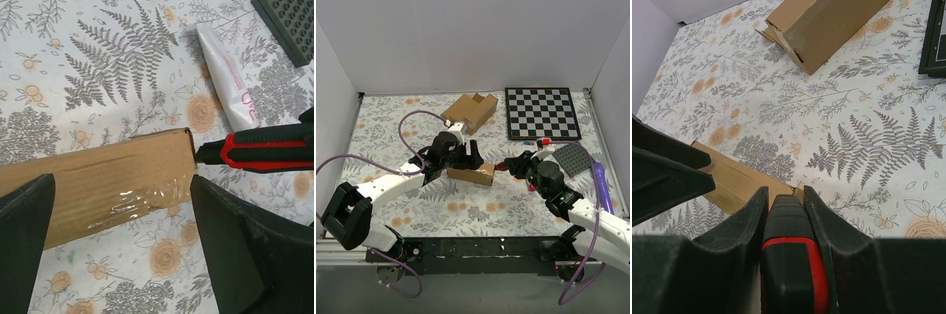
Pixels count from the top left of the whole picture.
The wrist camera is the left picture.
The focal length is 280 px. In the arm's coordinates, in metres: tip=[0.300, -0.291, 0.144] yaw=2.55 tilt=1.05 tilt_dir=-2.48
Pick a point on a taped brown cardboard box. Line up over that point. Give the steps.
Taped brown cardboard box: at (89, 174)
Going straight down, the gripper lands at: (102, 180)
Error right in the picture ≈ -0.009 m
Error up in the picture ≈ 0.004 m
Picture right, in the arm's axes = (cos(yaw), sin(yaw)) = (cos(2.55), sin(2.55)) = (-0.830, 0.558)
Picture up, in the arm's axes = (-sin(yaw), cos(yaw)) = (-0.558, -0.830)
Move = error right × picture right + error up × picture up = -0.009 × (-0.830, 0.558) + 0.004 × (-0.558, -0.830) = (0.005, -0.008) m
New position = tip + move = (0.300, -0.291) + (0.005, -0.008) = (0.305, -0.299) m
Distance to move = √(0.005² + (-0.008)²) = 0.009 m
Lined up before moving (within 0.02 m)? 0.009 < 0.02, so yes
